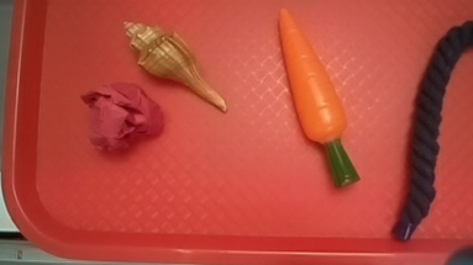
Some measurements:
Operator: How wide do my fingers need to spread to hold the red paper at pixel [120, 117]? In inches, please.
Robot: Somewhere near 1.8 inches.
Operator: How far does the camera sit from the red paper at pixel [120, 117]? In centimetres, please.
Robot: About 24.9 centimetres from the camera.
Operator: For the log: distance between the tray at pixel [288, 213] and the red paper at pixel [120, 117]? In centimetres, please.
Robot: Roughly 12.7 centimetres in a straight line.
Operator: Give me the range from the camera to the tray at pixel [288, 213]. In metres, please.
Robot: I'd say 0.286 metres.
